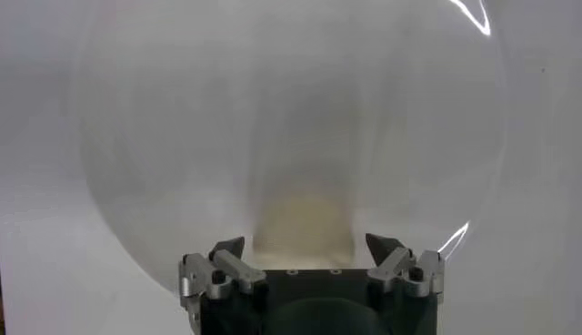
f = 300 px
Operator: depth of the spot at (551, 116)
Robot: About 25.4 centimetres
Operator: Taking depth into account, what's the distance between the spot at (381, 49) and the spot at (64, 233)?
Robot: About 28.2 centimetres
Operator: Estimate the distance between the camera and the spot at (381, 49).
Robot: About 23.0 centimetres
Operator: Looking at this photo, what's the depth of the spot at (30, 32)?
Robot: About 21.1 centimetres
Operator: Is the spot at (64, 233) out past 55 centimetres from the camera?
Robot: No
Operator: Estimate the camera's range to the spot at (239, 35).
Robot: About 21.8 centimetres
Operator: Tell me the distance between the spot at (87, 73) and the spot at (551, 116).
Robot: About 36.3 centimetres
Operator: depth from camera for the spot at (87, 73)
Robot: About 19.7 centimetres
